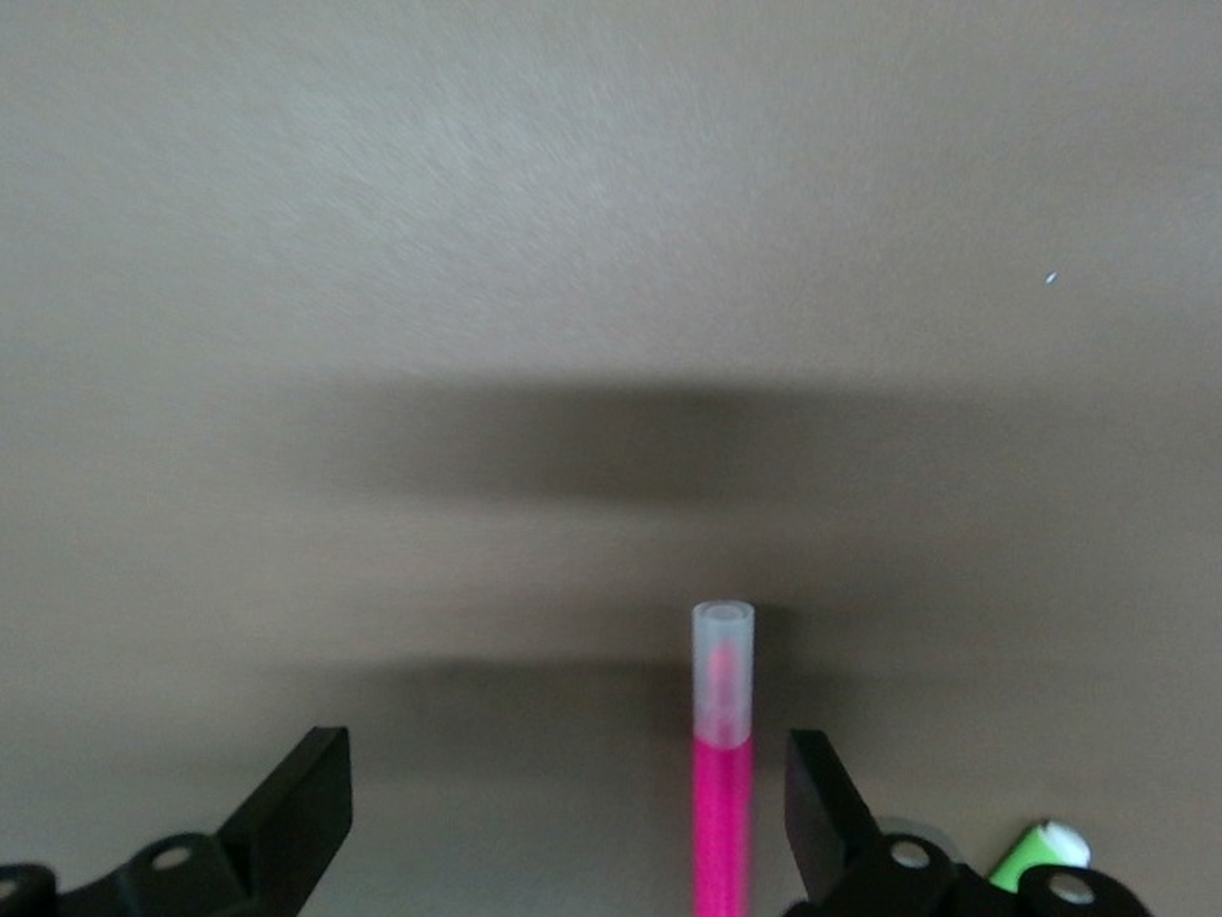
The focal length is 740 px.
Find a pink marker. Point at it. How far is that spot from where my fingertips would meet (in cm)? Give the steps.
Where the fingertips would meet: pixel (570, 746), depth ≈ 16.4 cm
Pink marker: pixel (718, 767), depth ≈ 19.6 cm
Ahead = object depth - fingertip depth = 19.6 - 16.4 = 3.2 cm
Right of the fingertips ≈ 3.7 cm
Down from the fingertips ≈ 1.7 cm
Total distance = sqrt(ahead^2 + right^2 + down^2) = sqrt(3.2^2 + 3.7^2 + 1.7^2) = 5.2 cm
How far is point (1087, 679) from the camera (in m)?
0.201
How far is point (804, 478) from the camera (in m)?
0.186
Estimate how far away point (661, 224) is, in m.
0.172
